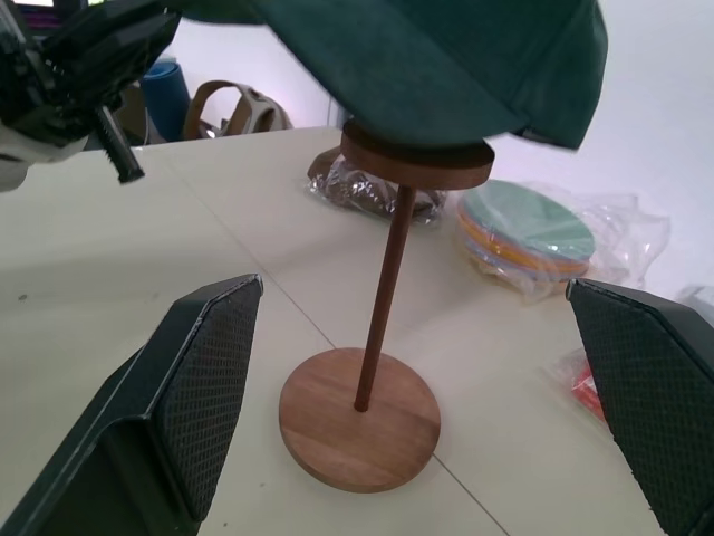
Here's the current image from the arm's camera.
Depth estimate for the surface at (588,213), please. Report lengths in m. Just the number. 0.653
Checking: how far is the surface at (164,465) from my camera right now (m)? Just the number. 0.061
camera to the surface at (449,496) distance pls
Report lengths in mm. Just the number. 346
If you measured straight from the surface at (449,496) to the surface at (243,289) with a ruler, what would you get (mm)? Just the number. 328
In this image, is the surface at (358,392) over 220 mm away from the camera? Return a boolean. true
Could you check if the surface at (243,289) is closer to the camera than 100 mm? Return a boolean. true
